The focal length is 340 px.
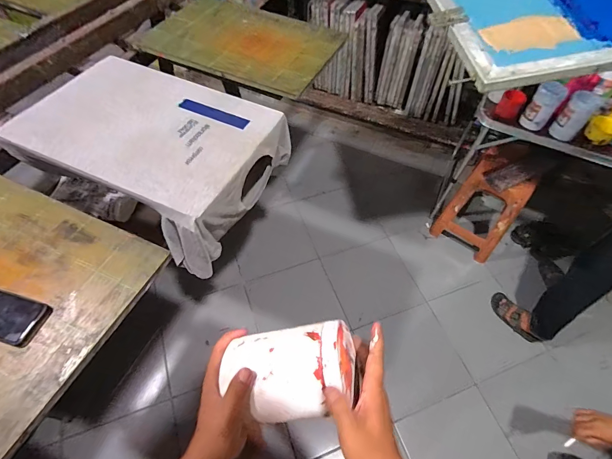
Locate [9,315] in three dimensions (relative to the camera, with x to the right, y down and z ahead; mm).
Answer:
(-505, 148, 593)

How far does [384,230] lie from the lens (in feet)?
5.865

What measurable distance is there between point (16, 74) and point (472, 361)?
5.983ft

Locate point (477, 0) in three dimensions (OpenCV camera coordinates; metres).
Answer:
(0.415, -0.549, 0.816)

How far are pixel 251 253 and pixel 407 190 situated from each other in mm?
970

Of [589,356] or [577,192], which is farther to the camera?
[577,192]

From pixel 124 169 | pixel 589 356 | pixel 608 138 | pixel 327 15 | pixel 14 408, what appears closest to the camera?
pixel 14 408

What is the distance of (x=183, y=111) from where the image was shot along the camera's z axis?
91.2 cm

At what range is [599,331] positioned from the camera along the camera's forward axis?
4.671 ft

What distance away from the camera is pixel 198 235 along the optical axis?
0.773 m

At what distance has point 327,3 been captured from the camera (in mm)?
1904

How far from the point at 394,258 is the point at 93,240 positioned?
1.322 metres

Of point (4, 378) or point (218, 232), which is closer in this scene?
point (4, 378)

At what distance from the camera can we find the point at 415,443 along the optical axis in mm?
1212

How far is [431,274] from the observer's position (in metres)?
1.714

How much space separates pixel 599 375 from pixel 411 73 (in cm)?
177.1

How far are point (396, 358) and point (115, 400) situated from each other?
113.6cm

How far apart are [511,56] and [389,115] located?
56.78 inches

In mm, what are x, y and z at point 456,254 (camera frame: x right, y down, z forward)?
(775, 133, 1693)

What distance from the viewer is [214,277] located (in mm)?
1588

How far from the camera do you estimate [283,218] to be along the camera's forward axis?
1.755m

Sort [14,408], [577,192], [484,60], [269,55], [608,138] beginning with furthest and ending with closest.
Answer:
1. [577,192]
2. [608,138]
3. [269,55]
4. [484,60]
5. [14,408]

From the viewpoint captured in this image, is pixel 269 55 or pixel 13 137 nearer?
pixel 13 137
